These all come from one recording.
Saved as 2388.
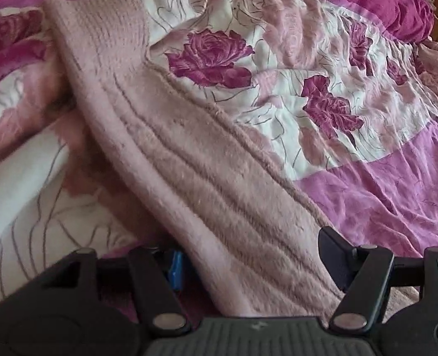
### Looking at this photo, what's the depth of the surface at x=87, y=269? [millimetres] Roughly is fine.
roughly 85 millimeters

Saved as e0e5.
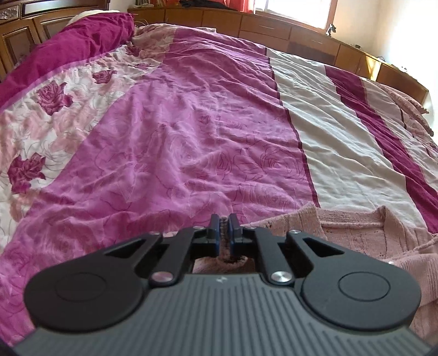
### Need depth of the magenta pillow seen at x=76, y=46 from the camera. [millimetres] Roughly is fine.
roughly 461 millimeters

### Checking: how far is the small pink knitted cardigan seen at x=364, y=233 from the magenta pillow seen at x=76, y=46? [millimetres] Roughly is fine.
roughly 894 millimeters

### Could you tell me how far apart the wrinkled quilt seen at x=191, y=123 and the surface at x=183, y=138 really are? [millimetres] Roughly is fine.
roughly 62 millimeters

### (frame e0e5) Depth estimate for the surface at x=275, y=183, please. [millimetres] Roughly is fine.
roughly 305 millimeters

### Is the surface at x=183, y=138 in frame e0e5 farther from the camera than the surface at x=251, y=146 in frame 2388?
yes

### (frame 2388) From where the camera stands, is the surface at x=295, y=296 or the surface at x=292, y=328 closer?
the surface at x=292, y=328

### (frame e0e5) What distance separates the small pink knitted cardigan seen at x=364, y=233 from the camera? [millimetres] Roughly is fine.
roughly 236 millimeters

